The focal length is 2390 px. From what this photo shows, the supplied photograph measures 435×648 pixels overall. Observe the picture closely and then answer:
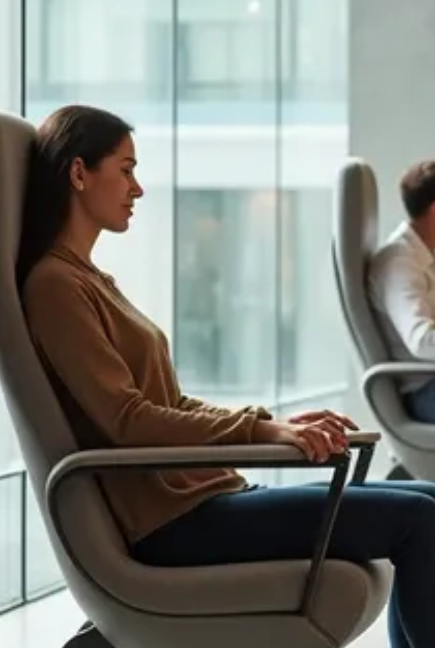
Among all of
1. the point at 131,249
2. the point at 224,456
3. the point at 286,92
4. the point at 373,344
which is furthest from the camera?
the point at 286,92

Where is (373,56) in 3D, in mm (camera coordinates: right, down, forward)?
(599, -1023, 9126)

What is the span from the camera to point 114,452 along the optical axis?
12.3ft

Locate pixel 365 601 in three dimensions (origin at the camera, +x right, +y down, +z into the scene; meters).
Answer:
(0.24, 0.44, 3.79)

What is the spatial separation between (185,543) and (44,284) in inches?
19.1

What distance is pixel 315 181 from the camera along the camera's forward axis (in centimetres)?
1093

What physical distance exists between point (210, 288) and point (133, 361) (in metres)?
5.29

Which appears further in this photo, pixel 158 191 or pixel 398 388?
pixel 158 191

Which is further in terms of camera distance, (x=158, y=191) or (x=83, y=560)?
(x=158, y=191)

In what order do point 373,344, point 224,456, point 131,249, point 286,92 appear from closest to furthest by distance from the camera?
point 224,456 → point 373,344 → point 131,249 → point 286,92

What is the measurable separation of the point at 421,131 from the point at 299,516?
5.35 meters

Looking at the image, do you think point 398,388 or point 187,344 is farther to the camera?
point 187,344

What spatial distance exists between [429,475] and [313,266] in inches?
165

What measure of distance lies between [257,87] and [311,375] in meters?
1.52

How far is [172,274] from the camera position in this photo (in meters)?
8.80

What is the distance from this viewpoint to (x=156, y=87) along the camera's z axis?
8469 mm

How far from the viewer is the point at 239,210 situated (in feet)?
32.1

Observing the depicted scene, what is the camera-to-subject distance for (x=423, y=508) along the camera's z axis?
395 centimetres

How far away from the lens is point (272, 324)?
34.0 feet

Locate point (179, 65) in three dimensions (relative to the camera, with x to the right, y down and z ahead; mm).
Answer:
(-142, -961, 8864)

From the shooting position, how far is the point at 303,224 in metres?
10.8

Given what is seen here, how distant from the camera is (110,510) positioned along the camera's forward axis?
3.94 metres

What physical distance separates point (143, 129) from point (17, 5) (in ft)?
4.68
